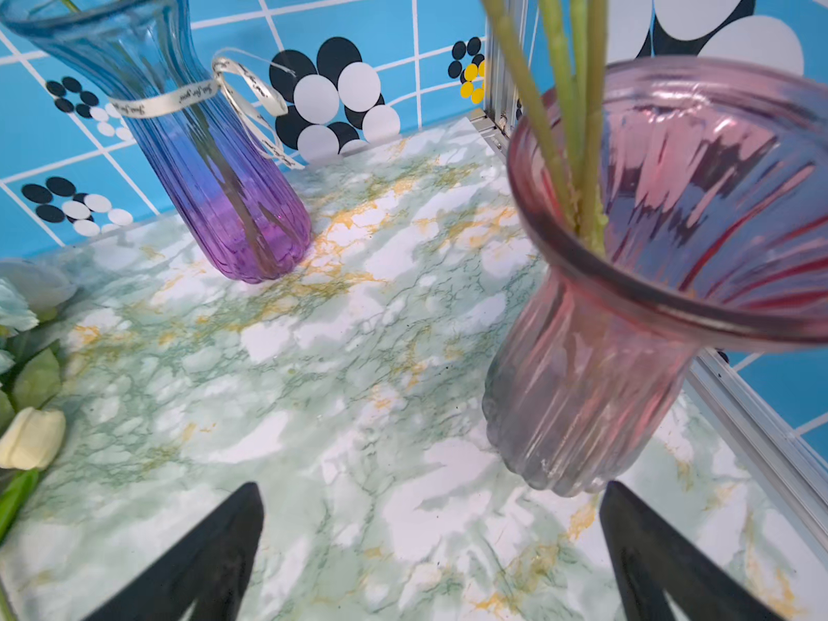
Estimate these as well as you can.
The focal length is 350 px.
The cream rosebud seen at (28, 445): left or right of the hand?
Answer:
Left.
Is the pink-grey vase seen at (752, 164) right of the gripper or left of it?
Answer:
Right.
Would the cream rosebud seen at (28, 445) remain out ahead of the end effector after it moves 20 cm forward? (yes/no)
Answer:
No.
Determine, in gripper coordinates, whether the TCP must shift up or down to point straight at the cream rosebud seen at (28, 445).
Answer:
Down.
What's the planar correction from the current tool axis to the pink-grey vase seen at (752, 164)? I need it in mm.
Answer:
Right 105 mm, up 75 mm.
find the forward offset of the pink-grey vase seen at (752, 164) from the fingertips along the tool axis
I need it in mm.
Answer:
57 mm.
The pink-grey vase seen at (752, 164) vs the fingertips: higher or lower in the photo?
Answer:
Higher.
